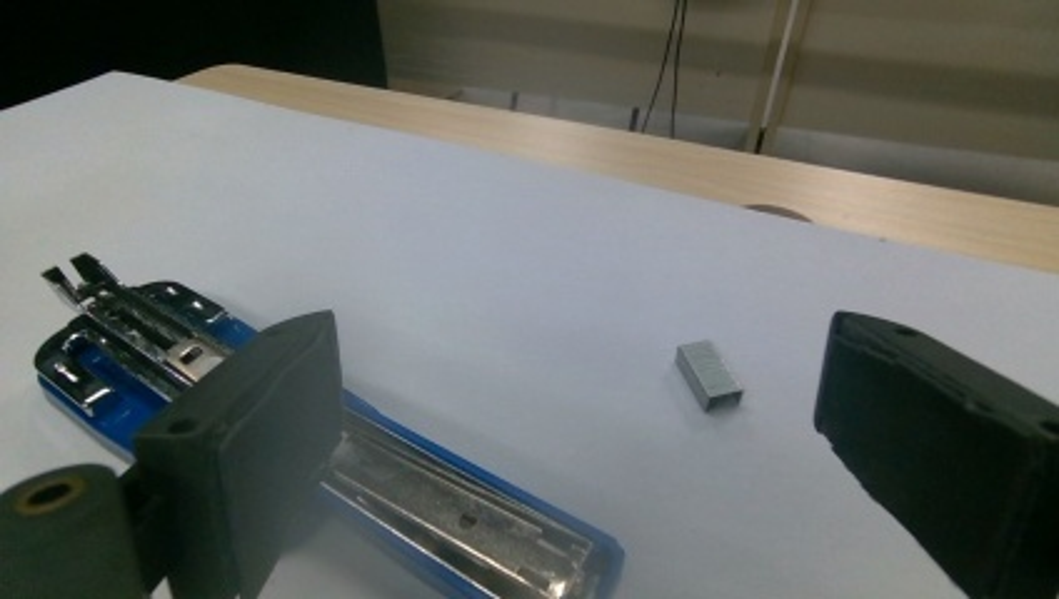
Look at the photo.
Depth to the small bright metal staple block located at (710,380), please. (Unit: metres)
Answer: ~0.18 m
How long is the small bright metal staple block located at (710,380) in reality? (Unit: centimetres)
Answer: ~2 cm
